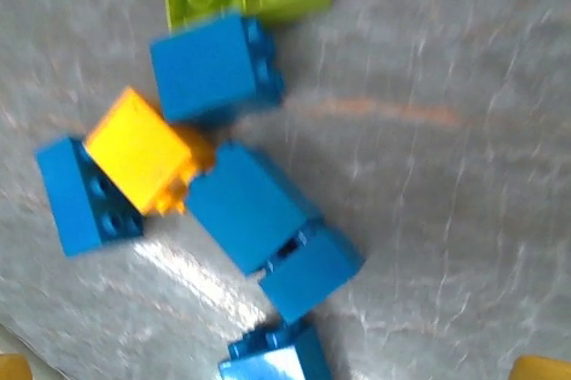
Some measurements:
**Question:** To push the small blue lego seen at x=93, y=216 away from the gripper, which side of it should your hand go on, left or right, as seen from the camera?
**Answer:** Right.

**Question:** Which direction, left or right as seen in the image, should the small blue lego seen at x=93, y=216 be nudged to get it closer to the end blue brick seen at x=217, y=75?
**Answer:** Right.

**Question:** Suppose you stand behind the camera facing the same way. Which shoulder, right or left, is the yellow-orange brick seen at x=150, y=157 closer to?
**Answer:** Left.

